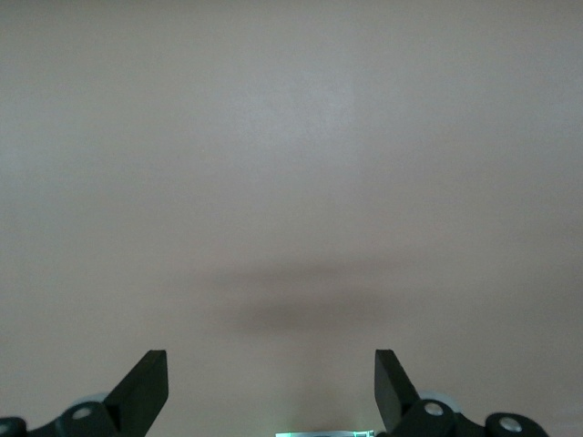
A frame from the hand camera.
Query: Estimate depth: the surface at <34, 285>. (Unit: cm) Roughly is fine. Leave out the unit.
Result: 67
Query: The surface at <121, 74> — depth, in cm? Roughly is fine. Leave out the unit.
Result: 61
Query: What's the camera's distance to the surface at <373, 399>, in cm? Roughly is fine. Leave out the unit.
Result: 68
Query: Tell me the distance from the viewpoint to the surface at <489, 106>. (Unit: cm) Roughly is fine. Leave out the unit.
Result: 60
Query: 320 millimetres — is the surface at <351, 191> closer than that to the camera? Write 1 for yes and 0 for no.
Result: 0
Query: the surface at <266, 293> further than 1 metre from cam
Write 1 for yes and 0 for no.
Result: 0
